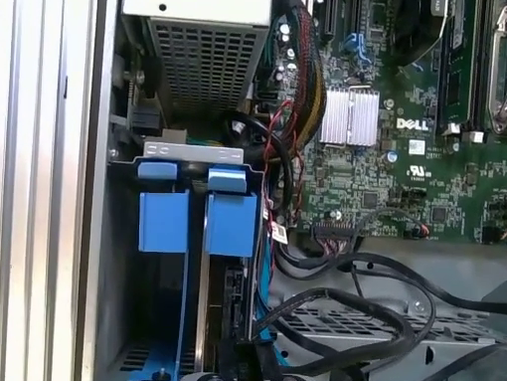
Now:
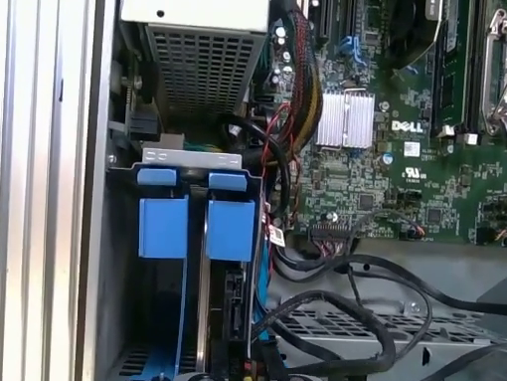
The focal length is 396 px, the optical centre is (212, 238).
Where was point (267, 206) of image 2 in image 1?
[270, 203]
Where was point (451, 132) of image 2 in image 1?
[457, 130]
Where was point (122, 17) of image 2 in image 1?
[125, 10]
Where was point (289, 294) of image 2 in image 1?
[292, 292]
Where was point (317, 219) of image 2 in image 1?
[320, 217]
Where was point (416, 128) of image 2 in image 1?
[421, 126]
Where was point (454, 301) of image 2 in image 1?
[458, 301]
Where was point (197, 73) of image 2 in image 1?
[200, 68]
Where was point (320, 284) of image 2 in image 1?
[323, 282]
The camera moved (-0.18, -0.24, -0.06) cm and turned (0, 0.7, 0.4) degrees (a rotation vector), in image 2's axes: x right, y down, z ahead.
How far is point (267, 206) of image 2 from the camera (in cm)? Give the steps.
Match in image 1: (270, 203)
Lens distortion: small
With the camera's turn undone = (270, 203) rotated by (0, -0.7, -0.4) degrees = (265, 203)
Parallax in y = 203 - 206 = -3 px, too small to triangulate
Depth: about 26.7 cm
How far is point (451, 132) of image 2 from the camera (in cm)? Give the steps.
Match in image 1: (457, 130)
Lens distortion: small
With the camera's turn undone = (457, 130) rotated by (0, -0.7, -0.4) degrees = (450, 129)
Parallax in y = 129 - 132 = -3 px, too small to triangulate
Depth: about 30.1 cm
